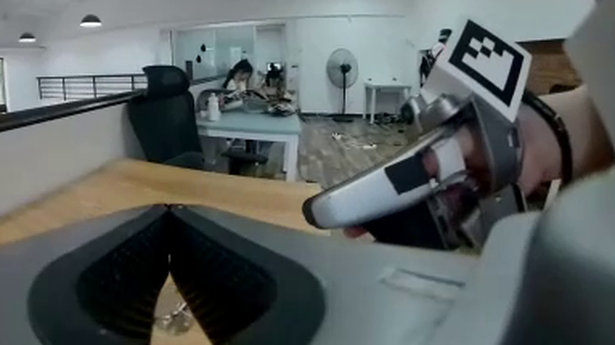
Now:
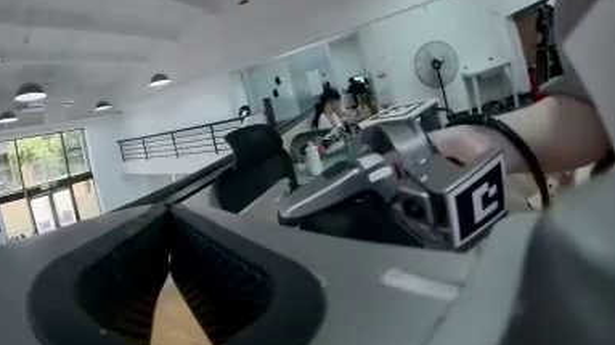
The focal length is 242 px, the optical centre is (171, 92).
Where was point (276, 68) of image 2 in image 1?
[204, 36]
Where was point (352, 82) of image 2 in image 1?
[271, 67]
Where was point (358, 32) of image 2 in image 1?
[285, 24]
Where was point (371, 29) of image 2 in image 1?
[297, 24]
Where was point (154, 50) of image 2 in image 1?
out of view
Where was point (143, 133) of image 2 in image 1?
[64, 73]
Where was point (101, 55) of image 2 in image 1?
out of view
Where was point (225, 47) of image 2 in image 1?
[162, 4]
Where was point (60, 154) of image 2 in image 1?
out of view
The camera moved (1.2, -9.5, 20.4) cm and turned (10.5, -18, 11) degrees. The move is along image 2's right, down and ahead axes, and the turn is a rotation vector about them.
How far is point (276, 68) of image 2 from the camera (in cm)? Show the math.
Match in image 1: (204, 36)
Lens distortion: small
Corrected for the turn = (204, 36) rotated by (-10.5, 18, -11) degrees = (277, 65)
Disparity in y = 65 - 68 = -3 px, too small to triangulate
Estimated depth ~ 601.4 cm
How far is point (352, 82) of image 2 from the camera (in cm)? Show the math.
Match in image 1: (271, 67)
Lens distortion: too large to triangulate
Estimated depth ~ 483.9 cm
